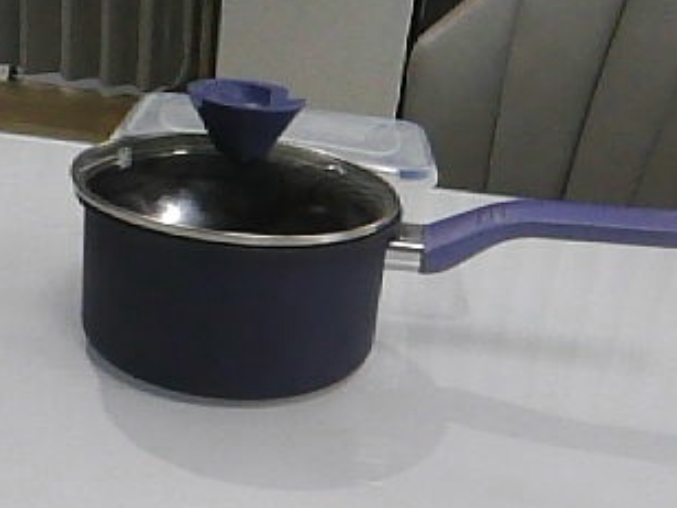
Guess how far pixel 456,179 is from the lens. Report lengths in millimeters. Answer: About 1711 millimeters.
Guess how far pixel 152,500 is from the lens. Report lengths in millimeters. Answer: About 459 millimeters.
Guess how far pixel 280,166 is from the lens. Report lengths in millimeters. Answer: About 594 millimeters.
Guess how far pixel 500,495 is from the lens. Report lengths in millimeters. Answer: About 503 millimeters.
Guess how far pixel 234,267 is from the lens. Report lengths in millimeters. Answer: About 514 millimeters.
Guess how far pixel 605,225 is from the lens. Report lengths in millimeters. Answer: About 583 millimeters.
